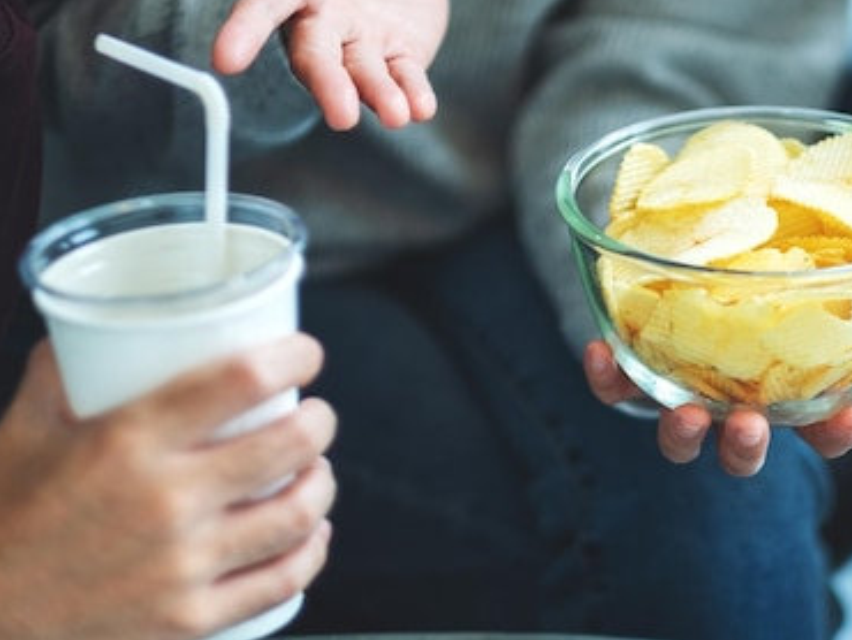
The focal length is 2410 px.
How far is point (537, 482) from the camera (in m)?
1.13
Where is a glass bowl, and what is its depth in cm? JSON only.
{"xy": [758, 305], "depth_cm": 87.5}
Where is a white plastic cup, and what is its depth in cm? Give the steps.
Position in the image: (169, 309)
Edge pixels: (127, 203), (284, 622)
Span in the image = √((284 − 127)² + (622 − 203)²) = 447 px
Actual span ≈ 15.3 cm
Distance = focal length × actual span / span in the image = 2410 × 15.3 / 447 = 82.5 cm
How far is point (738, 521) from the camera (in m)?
1.10
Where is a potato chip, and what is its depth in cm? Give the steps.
Position in the image: (701, 231)
Edge pixels: (613, 235), (774, 224)
Span in the image = √((774 − 613)² + (235 − 224)²) = 161 px
Actual span ≈ 6.2 cm
Distance = focal length × actual span / span in the image = 2410 × 6.2 / 161 = 92.8 cm
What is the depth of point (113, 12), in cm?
107.4
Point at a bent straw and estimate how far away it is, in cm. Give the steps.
Position in the image: (210, 113)
Edge pixels: (109, 35), (224, 222)
Span in the image = √((224 − 109)² + (222 − 35)²) = 220 px
Actual span ≈ 7.5 cm
Distance = focal length × actual span / span in the image = 2410 × 7.5 / 220 = 82.2 cm
